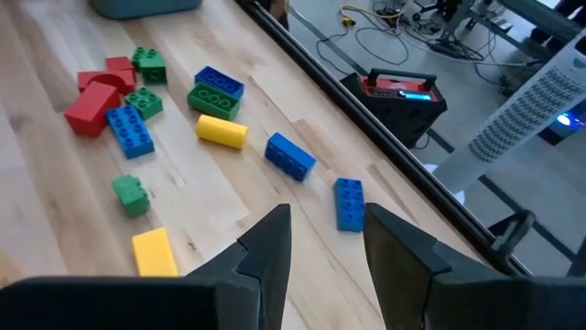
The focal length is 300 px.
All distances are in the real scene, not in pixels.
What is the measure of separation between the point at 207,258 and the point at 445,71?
282.7 centimetres

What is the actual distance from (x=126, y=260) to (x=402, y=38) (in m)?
2.991

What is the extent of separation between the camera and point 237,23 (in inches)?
22.11

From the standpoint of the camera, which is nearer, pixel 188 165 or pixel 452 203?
pixel 188 165

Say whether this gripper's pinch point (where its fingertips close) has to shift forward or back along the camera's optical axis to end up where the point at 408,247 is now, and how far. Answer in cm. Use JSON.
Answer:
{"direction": "back", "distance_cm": 3.8}

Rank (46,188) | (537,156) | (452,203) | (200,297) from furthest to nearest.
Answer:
(537,156), (452,203), (46,188), (200,297)

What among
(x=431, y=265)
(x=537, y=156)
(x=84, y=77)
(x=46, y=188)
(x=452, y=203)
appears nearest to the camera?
(x=431, y=265)

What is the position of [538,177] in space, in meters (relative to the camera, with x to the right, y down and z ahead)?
(1.624, 0.072, 1.978)

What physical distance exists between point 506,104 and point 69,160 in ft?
4.588

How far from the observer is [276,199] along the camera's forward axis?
366 mm

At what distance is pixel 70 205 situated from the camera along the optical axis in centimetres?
30.2

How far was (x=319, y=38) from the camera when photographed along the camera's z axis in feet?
7.818

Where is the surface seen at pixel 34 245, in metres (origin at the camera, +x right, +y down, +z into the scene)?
(-0.245, 0.073, 0.275)

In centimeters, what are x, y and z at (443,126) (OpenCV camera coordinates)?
(105.0, -29.0, 212.2)

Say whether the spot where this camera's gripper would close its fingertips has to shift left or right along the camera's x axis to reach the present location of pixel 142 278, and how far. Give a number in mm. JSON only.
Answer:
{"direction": "left", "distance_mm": 30}

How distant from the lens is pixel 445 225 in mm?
405

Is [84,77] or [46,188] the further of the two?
[84,77]

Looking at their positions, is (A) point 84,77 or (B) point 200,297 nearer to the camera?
(B) point 200,297

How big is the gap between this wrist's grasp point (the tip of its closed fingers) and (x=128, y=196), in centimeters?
25.4

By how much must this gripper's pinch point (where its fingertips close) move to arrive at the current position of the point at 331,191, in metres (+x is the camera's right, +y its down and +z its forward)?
(0.036, 0.014, 0.284)

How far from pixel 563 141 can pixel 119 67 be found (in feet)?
9.927

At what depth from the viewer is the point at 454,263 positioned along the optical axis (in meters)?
0.063

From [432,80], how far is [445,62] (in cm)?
150.6

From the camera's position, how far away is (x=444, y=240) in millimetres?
391

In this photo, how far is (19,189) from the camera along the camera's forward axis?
300 millimetres

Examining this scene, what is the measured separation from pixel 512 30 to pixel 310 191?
11.158 ft

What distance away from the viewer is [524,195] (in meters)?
1.836
